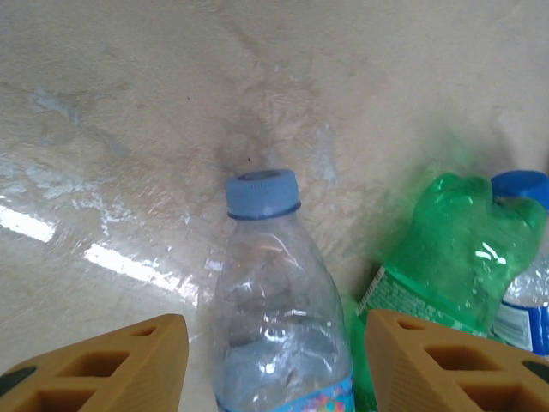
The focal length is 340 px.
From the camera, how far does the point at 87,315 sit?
157 mm

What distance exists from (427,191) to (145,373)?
0.564 ft

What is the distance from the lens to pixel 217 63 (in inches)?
5.72

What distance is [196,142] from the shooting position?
15.2cm

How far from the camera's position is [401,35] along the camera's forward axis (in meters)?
0.171

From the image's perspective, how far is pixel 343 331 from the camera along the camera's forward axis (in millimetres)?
169

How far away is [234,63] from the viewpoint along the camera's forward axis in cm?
14.8

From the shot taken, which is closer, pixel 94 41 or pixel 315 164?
pixel 94 41

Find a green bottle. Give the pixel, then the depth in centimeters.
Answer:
(437,258), 16.9 centimeters

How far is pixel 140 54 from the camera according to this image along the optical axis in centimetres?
13.4

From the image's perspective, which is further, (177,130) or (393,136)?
(393,136)

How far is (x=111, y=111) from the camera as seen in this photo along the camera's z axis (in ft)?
0.448

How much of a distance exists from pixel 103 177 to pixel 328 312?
0.395ft

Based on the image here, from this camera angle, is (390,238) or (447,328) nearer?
(447,328)

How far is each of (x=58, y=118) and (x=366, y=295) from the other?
175 millimetres

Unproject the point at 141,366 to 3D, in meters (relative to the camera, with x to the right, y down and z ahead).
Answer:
(-0.025, 0.032, 0.065)

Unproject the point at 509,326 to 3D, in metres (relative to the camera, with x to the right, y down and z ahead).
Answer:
(0.155, 0.080, 0.215)

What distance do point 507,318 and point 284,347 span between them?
16.0 centimetres

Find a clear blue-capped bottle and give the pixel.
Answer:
(274,300)
